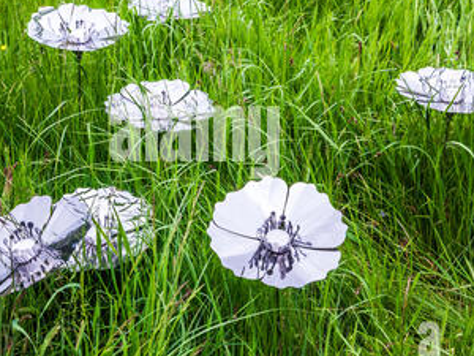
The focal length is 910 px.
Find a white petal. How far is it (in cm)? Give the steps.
Position in the image: (315, 217)
Edges: (291, 187), (338, 246)
Apparent size = sqrt((338 - 291)^2 + (246 - 187)^2) = 75 px
True size: about 16.7 cm
Depth = focal length * true size / apparent size = 910 * 16.7 / 75 = 202.6 cm
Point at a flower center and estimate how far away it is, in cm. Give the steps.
Position in the image: (277, 246)
Edges: (269, 274), (285, 215)
Apparent size = sqrt((285 - 269)^2 + (274 - 215)^2) = 61 px
True size: about 13.0 cm
Depth = focal length * true size / apparent size = 910 * 13.0 / 61 = 193.9 cm
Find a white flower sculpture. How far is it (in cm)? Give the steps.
Position in the image: (277, 233)
Edges: (209, 225), (342, 241)
Apparent size = sqrt((342 - 209)^2 + (241 - 225)^2) = 134 px
True size: about 29.3 cm
Depth = focal length * true size / apparent size = 910 * 29.3 / 134 = 199.0 cm
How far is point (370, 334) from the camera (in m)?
2.063
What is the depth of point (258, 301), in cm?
205.7
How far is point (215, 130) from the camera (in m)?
2.512
